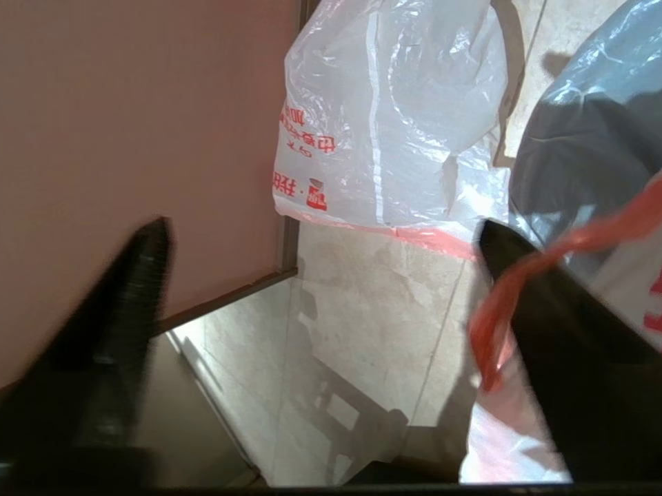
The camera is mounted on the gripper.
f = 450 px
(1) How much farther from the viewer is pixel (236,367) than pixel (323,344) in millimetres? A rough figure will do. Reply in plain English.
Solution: Relative to pixel (323,344), pixel (236,367) is further back by 277 mm.
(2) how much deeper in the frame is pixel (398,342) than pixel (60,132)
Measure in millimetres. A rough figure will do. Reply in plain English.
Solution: Along the optical axis, pixel (398,342) is offset behind pixel (60,132) by 270 mm.
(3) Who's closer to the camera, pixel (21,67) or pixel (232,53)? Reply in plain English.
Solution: Pixel (21,67) and pixel (232,53) differ in depth, and the closer of them is pixel (21,67).
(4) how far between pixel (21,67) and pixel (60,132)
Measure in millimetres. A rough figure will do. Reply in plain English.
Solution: distance from pixel (21,67) to pixel (60,132) is roughly 72 mm
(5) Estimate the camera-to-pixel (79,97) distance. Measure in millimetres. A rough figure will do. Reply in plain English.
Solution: The distance from the camera to pixel (79,97) is 452 mm.
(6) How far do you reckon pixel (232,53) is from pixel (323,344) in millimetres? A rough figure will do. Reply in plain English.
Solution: Measured in 3D, the distance from pixel (232,53) to pixel (323,344) is 537 mm.
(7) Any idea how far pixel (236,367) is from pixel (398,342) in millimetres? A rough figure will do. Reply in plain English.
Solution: A string stretched from pixel (236,367) to pixel (398,342) would measure 564 mm.
